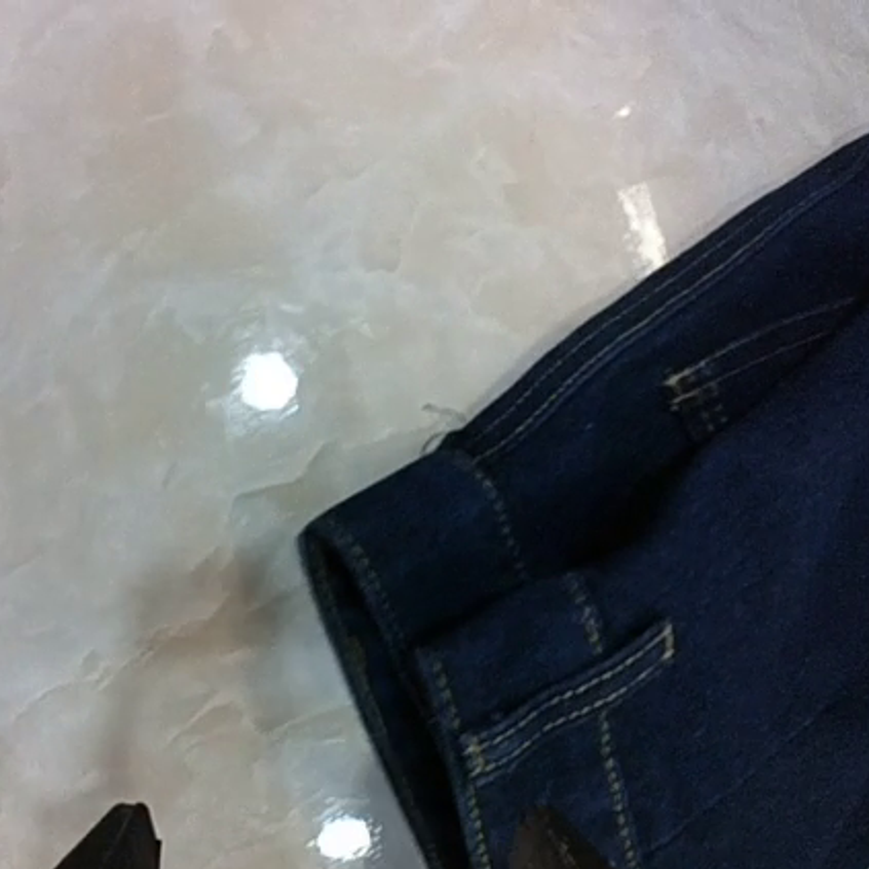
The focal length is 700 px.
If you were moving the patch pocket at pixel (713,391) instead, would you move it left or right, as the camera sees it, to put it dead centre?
Left

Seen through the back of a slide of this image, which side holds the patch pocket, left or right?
Left

